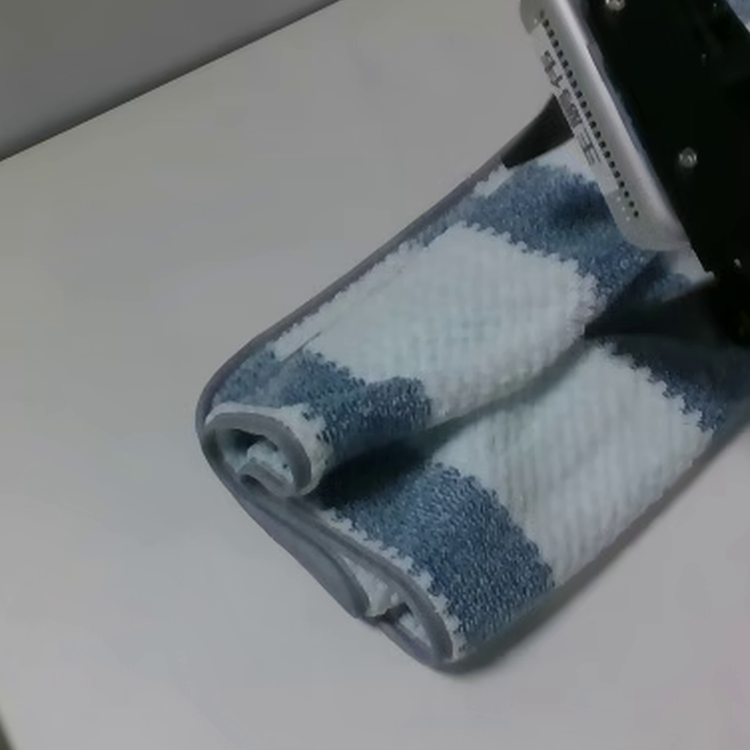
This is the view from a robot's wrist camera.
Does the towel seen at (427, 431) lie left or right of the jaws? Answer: Right.
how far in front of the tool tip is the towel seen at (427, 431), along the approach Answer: 31 cm.
